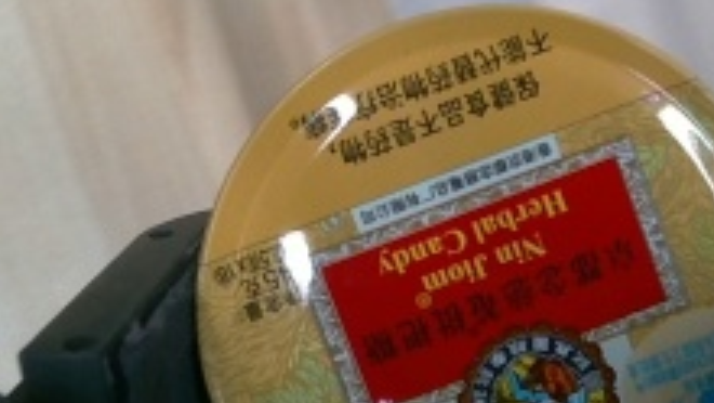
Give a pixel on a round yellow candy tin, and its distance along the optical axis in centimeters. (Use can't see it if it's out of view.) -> (494, 297), 7.6 centimetres
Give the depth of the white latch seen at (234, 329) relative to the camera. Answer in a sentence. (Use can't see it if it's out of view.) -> can't see it
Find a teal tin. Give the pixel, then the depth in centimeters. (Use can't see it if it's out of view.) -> can't see it
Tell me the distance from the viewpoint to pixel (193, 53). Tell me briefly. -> Estimated at 22.1 centimetres.
